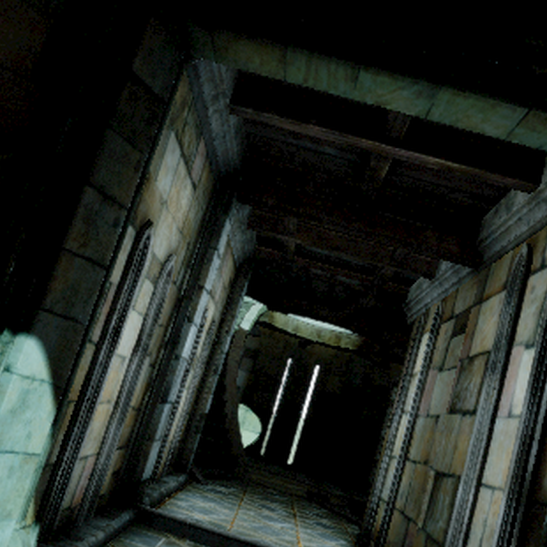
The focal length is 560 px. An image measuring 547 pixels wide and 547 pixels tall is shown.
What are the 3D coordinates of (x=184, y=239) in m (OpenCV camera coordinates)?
(-0.91, -0.33, 5.78)

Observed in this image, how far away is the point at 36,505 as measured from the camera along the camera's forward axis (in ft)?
12.2

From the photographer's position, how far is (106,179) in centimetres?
326

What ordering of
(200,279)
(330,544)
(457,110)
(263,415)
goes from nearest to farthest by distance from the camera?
(457,110) < (200,279) < (330,544) < (263,415)

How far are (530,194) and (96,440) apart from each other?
4.43 meters

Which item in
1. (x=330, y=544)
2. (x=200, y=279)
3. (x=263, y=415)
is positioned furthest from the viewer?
(x=263, y=415)

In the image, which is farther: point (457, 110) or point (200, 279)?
point (200, 279)

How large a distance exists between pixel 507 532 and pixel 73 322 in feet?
11.0

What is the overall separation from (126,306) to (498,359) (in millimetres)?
3395

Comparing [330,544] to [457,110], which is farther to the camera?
[330,544]

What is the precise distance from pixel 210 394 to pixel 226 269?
7.76 feet

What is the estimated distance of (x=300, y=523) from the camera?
28.9 feet

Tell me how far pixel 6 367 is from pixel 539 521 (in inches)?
134

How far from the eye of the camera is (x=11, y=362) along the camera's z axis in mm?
2911

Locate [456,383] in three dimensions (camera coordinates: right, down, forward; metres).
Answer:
(2.05, 1.26, 6.27)

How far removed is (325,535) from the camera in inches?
331

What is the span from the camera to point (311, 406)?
1813cm

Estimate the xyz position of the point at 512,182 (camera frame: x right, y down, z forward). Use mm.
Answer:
(2140, -789, 5161)

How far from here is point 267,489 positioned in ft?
37.9

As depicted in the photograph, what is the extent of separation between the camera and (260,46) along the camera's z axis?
3541 mm

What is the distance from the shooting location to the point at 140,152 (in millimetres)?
3448

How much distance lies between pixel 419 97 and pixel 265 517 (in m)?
6.89
